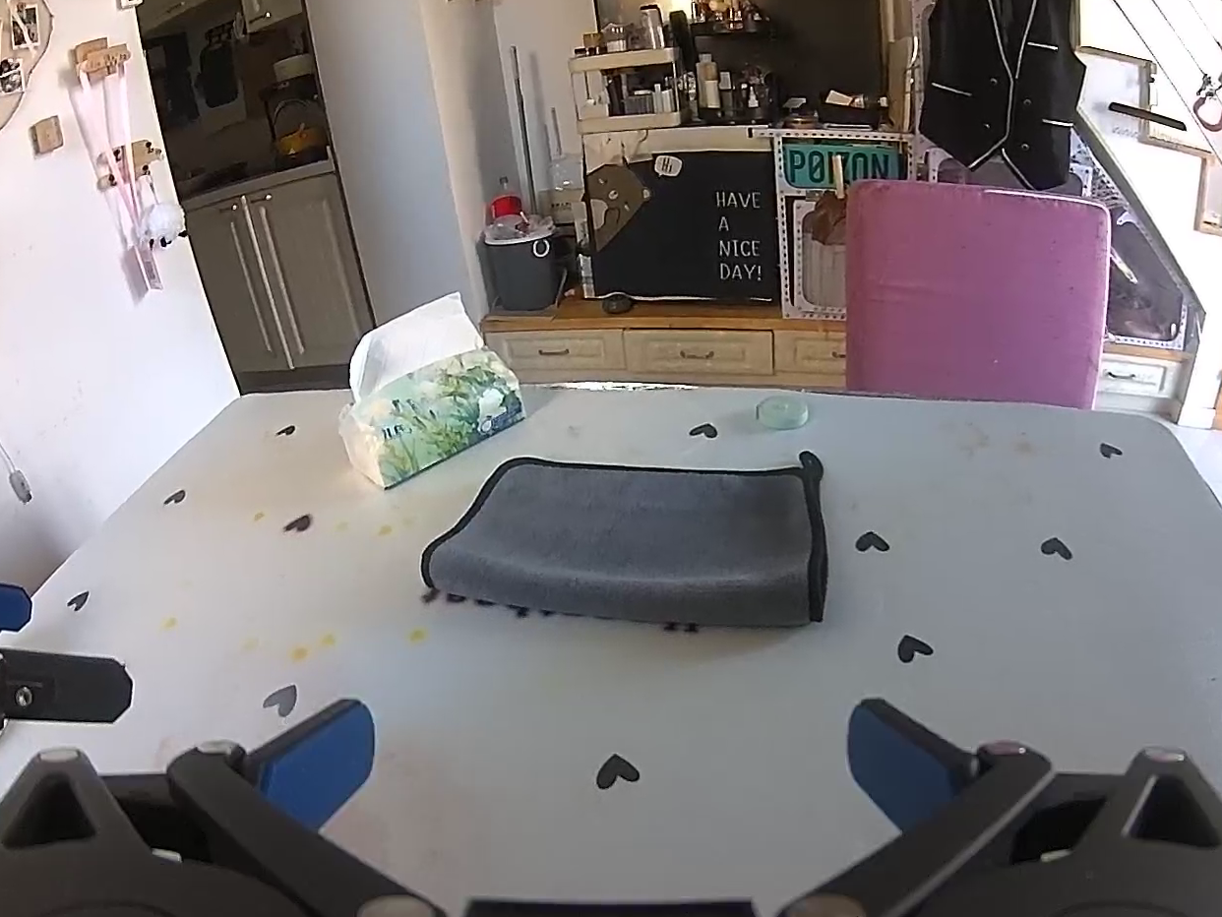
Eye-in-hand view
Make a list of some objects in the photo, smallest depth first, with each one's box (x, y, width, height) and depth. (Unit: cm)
1. gray cloth: [422, 453, 405, 174], 55.9 cm
2. tissue pack: [339, 347, 185, 141], 67.7 cm
3. pink chair: [846, 181, 264, 227], 169.7 cm
4. green license plate: [782, 140, 125, 49], 183.4 cm
5. black letter board: [586, 151, 194, 151], 209.0 cm
6. gray trash bin: [485, 233, 80, 79], 232.6 cm

